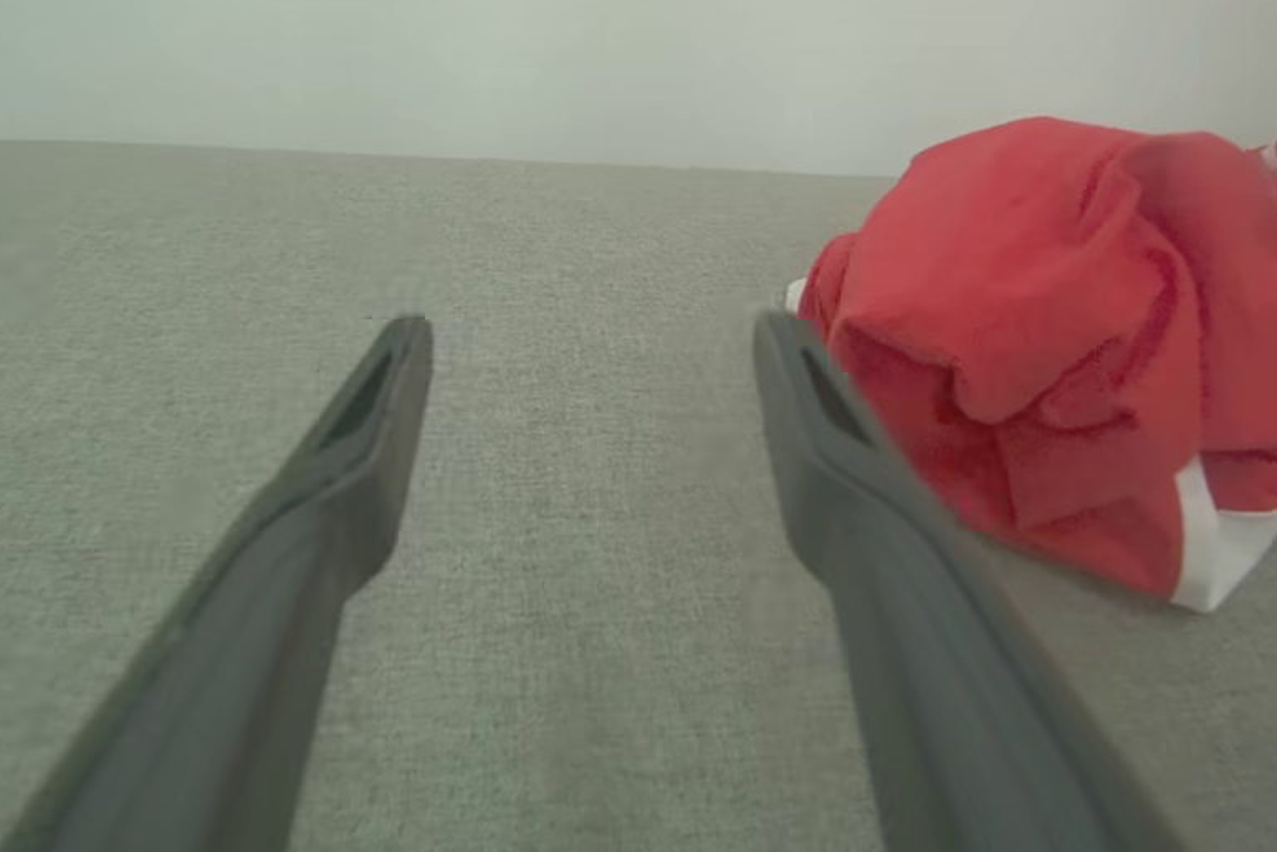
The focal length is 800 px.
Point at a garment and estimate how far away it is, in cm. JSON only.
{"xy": [1072, 306], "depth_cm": 18.0}
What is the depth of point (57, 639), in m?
0.17
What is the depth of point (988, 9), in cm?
57.1
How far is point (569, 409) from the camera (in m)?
0.24
